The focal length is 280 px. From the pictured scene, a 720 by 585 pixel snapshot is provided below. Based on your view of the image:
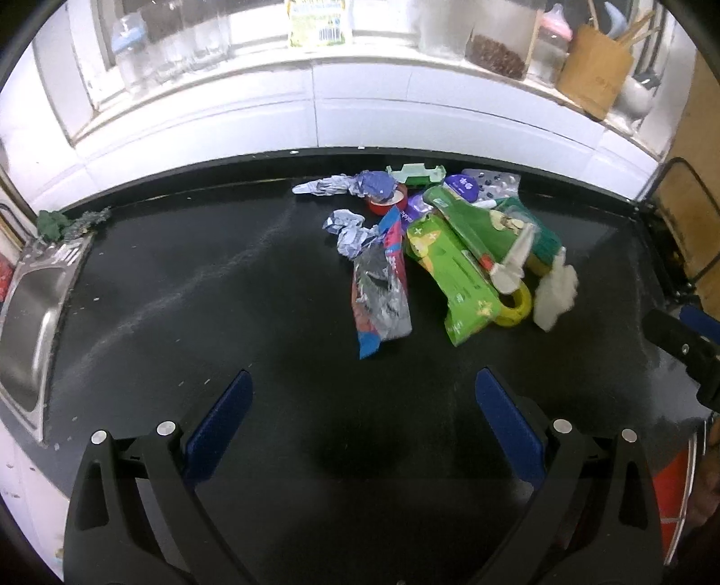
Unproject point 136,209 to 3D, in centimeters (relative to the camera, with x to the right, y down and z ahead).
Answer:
(-39.1, -14.5, 34.7)

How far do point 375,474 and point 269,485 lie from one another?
9.3 centimetres

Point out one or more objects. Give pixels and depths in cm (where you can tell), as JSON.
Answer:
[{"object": "yellow tape ring", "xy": [515, 308]}, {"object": "black counter", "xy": [203, 315], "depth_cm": 26.1}, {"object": "green snack packet", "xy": [455, 275], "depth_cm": 23.8}, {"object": "steel sink", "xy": [27, 324]}]

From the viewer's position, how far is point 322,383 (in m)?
0.234

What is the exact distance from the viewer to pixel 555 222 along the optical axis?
34.8 centimetres

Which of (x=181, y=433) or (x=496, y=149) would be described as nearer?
(x=181, y=433)

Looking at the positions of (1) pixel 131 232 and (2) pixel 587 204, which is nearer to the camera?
(1) pixel 131 232

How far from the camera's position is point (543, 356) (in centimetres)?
24.7

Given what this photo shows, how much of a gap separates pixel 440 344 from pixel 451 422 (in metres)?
0.075

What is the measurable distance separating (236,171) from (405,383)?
0.352m

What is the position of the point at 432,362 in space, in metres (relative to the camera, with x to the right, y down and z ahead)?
(0.067, 0.066, 0.246)

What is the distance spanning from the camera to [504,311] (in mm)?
252

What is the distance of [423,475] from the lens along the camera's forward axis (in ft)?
0.641

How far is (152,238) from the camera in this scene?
31.3cm

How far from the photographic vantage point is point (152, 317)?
0.839 ft

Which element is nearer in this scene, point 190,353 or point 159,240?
point 190,353

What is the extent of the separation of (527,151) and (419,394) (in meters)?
0.378

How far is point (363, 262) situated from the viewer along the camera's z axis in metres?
0.227
